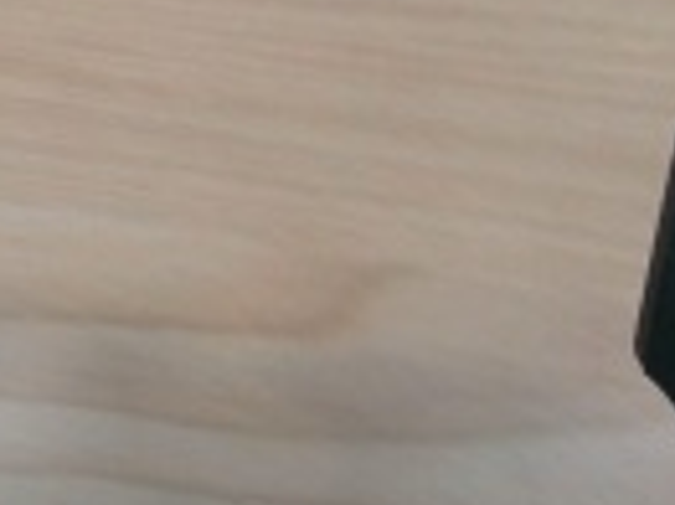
Which is closer to where the photo was taken from, the point at (x=450, y=59) or the point at (x=177, y=285)?
Answer:
The point at (x=177, y=285)
Please tell me the depth of the point at (x=389, y=497) as seen from the camera.
Answer:
147mm
how far the point at (x=270, y=136) from the point at (x=12, y=110)
Answer:
41mm
How far away from the viewer does the point at (x=12, y=110) sit?
Answer:
171mm
